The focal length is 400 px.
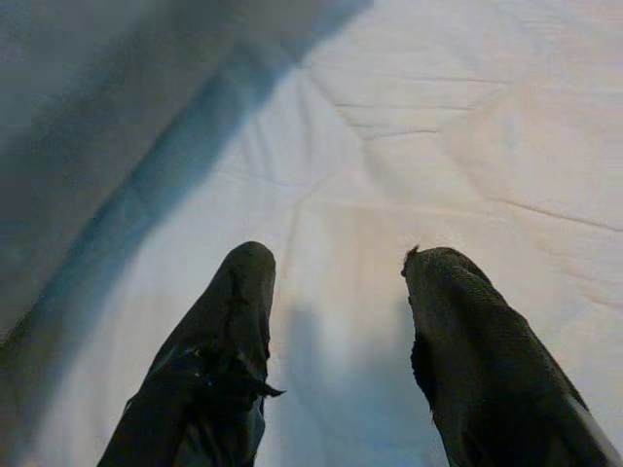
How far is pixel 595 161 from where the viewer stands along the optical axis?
0.157m

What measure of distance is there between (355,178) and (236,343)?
11.9 cm

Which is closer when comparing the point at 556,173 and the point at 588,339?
the point at 588,339

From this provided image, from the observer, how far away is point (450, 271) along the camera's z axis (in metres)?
0.081

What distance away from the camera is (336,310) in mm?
150

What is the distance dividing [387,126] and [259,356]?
0.137 metres

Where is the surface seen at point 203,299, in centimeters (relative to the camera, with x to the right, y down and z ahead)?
(-2.1, 1.3, 7.6)

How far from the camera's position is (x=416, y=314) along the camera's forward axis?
0.099 meters

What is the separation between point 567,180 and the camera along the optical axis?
0.510 ft

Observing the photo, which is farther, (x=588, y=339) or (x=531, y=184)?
(x=531, y=184)

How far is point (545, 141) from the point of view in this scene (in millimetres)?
165

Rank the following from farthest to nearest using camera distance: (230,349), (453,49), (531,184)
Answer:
(453,49)
(531,184)
(230,349)

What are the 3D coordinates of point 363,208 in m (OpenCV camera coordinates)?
(0.022, -0.009, 0.168)

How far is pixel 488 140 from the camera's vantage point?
6.68 inches

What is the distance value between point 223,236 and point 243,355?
116 millimetres

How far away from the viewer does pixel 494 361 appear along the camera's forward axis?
62mm

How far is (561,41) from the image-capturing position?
0.186m

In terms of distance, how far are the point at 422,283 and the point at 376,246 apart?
70 mm

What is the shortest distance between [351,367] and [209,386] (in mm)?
86

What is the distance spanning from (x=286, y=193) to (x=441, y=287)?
11.0cm

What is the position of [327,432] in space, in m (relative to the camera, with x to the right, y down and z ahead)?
(0.005, 0.068, 0.132)

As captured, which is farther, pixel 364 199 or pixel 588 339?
pixel 364 199

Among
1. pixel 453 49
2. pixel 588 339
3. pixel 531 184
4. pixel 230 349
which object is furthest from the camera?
pixel 453 49
